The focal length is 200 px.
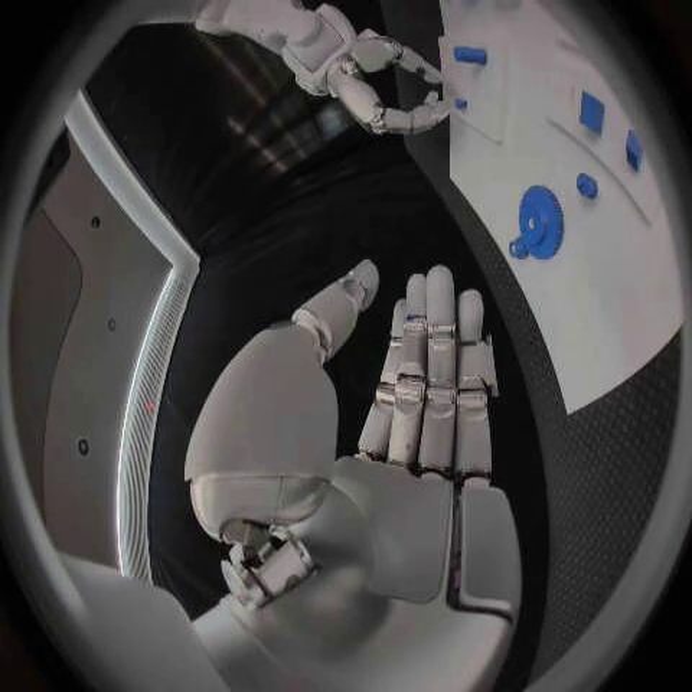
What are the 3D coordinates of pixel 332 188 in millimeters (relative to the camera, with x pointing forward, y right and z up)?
(1030, -104, 760)

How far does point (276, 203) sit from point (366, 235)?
73.6 centimetres

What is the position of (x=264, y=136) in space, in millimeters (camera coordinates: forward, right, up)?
(830, -494, 982)

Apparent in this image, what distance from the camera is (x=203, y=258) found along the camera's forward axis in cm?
134.6

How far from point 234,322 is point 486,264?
3.513 ft

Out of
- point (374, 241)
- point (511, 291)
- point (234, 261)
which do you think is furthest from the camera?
point (234, 261)

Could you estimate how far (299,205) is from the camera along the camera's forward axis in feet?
3.534

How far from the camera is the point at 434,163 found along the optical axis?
13.37 inches

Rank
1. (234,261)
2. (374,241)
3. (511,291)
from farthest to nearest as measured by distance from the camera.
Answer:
(234,261), (374,241), (511,291)

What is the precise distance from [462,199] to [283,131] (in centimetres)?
111.7

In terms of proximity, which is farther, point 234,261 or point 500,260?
point 234,261

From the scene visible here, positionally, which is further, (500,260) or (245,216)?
(245,216)

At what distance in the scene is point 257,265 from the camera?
101.5cm

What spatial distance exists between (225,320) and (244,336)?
21.9 cm

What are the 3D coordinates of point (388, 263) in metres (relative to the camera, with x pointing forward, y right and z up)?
(0.736, 0.151, 0.264)

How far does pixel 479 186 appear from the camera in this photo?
0.219 metres

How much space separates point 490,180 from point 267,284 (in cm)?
96.5

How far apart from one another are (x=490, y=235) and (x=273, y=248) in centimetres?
105.9

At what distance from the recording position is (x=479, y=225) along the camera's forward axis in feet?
0.865

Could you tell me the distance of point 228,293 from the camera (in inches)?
40.92

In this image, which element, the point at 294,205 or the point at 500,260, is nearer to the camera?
the point at 500,260

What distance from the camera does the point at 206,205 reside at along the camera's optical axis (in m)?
1.041

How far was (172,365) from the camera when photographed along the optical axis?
1078mm
